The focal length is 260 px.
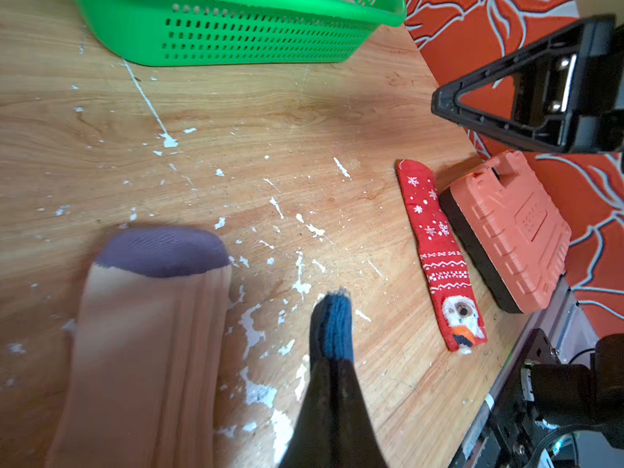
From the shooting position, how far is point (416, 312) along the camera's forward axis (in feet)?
0.927

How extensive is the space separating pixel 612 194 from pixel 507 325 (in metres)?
0.323

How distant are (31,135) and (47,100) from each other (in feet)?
0.096

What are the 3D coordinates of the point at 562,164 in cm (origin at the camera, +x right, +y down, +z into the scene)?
(47.9, -12.4, 46.1)

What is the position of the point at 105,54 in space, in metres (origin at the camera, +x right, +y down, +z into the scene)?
(-0.167, -0.138, 0.224)

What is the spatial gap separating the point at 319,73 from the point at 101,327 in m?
0.342

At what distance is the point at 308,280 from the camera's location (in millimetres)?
236

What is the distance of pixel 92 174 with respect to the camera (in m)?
0.190

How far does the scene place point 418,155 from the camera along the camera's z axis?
39.6 cm

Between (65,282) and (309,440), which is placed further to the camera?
(65,282)

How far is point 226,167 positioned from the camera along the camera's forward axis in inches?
9.37

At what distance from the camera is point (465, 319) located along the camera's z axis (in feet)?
0.963

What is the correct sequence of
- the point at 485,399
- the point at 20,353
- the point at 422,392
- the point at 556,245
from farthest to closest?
the point at 556,245
the point at 485,399
the point at 422,392
the point at 20,353

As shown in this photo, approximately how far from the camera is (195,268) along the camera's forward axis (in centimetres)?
19.6

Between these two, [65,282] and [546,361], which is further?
[546,361]

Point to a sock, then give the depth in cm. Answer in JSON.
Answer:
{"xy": [147, 323], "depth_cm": 17.5}

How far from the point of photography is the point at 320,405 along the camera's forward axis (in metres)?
0.074

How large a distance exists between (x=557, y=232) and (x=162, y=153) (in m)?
0.571
